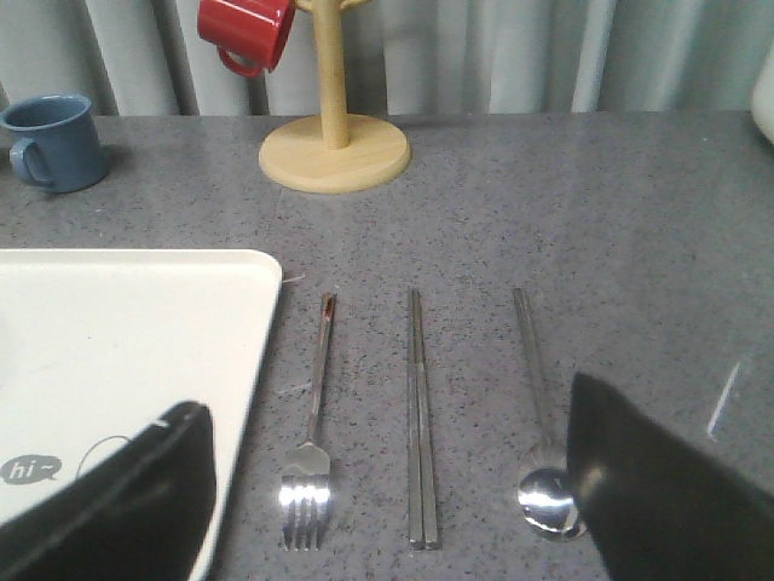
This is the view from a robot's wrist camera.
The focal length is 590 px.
Question: Looking through the camera, which side of the fork at pixel (305, 493) does the thin shiny metal handle at pixel (520, 295) sit on, right or left?
Answer: right

Question: Tap the fork at pixel (305, 493) on its right side, camera view. Does the fork at pixel (305, 493) end up closer or farther, relative to the thin shiny metal handle at pixel (520, 295)?
Answer: farther

Question: If the photo is revealed on screen with an upward wipe, which of the spoon at pixel (544, 495) or the thin shiny metal handle at pixel (520, 295) shows up first?
Answer: the spoon

